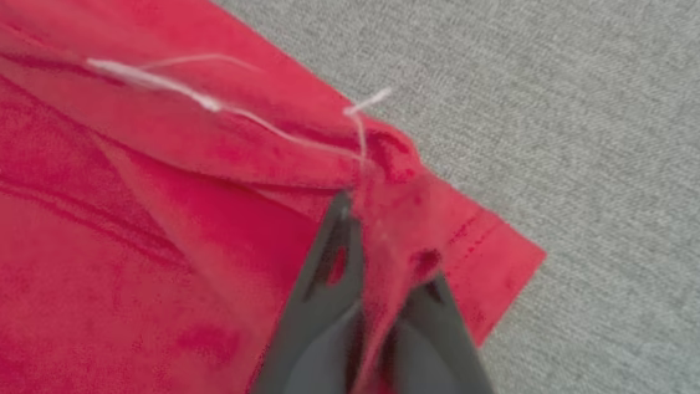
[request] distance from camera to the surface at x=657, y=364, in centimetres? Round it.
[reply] ~15 cm
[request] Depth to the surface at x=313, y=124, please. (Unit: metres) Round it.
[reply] ~0.15 m
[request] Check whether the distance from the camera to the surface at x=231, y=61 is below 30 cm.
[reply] yes
